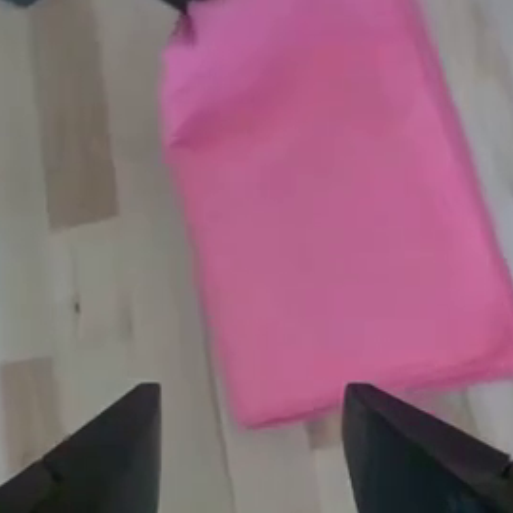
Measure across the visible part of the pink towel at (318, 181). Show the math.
Actual span ≈ 14.9 cm
Edge pixels: (187, 214), (465, 146)
Apparent span = sqrt((465 - 187)^2 + (214 - 146)^2) = 286 px
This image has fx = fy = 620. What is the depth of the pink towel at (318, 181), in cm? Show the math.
Distance from the camera = focal length * actual span / apparent span = 620 * 14.9 / 286 = 32.3 cm
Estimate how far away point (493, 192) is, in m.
0.303
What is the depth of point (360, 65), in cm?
32.8
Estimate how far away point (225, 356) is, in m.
0.331
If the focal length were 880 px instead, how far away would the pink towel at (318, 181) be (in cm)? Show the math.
Distance from the camera = focal length * actual span / apparent span = 880 * 14.9 / 286 = 45.8 cm
